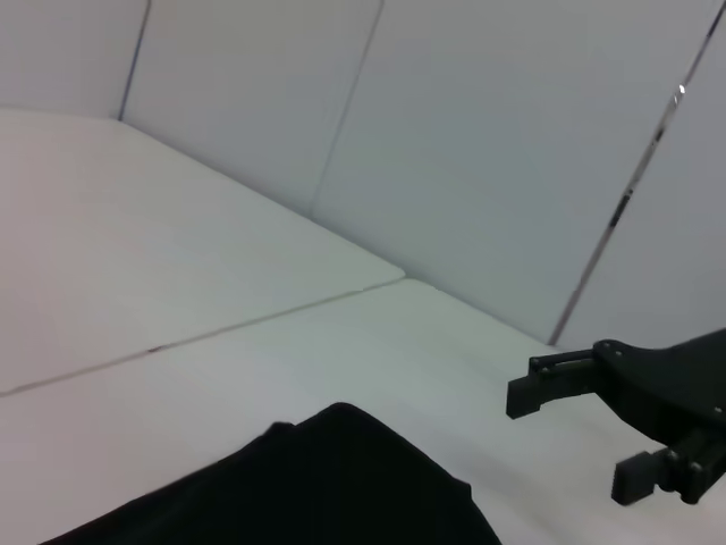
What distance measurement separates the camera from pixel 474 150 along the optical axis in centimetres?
88.4

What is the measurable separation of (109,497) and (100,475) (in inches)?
0.70

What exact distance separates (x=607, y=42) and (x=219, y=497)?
67.6 cm

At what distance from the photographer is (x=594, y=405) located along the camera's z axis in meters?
0.73

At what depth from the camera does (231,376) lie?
0.52m

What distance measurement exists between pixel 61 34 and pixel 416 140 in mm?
530

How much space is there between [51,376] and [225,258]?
1.036ft

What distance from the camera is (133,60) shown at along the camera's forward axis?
3.671 feet

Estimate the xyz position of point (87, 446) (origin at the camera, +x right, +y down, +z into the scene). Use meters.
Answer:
(-0.150, 0.095, 0.391)

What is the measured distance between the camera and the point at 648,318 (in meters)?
0.82

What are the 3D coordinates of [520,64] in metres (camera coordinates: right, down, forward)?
(0.200, -0.259, 0.844)

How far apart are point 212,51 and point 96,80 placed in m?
0.19

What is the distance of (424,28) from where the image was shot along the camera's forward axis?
894 millimetres

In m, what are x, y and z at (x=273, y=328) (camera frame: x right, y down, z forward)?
(-0.074, 0.046, 0.623)

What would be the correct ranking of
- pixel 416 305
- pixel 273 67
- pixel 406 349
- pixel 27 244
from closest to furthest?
pixel 27 244
pixel 406 349
pixel 416 305
pixel 273 67

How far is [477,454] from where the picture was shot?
540mm

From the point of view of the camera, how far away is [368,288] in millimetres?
819

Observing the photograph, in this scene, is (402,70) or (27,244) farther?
(402,70)

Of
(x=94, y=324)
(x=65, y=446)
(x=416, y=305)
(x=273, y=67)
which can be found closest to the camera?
(x=65, y=446)

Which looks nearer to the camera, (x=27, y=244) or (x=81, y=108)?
(x=27, y=244)

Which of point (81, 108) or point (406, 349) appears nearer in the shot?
point (406, 349)

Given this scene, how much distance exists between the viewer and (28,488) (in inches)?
13.64

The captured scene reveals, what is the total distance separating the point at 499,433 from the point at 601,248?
13.33 inches
